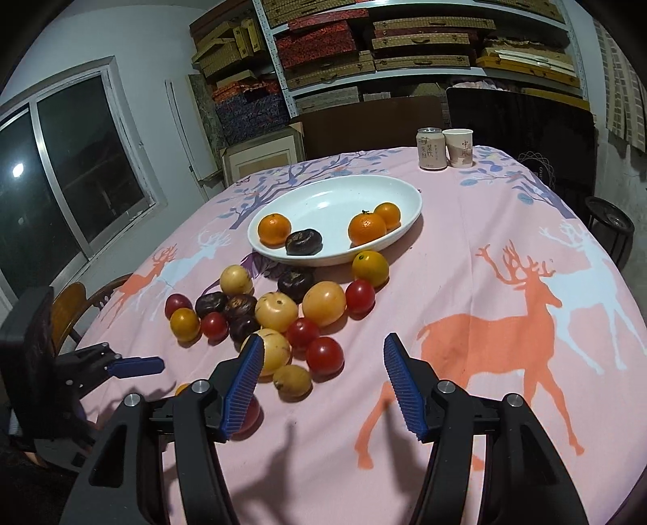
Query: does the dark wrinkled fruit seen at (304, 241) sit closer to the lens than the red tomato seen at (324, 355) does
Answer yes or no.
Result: no
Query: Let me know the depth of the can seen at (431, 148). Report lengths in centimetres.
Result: 44.4
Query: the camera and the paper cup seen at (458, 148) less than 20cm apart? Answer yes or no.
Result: no
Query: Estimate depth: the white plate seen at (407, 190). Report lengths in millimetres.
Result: 354
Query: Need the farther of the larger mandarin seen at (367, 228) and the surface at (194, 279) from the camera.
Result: surface at (194, 279)
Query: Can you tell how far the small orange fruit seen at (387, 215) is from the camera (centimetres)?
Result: 29.8
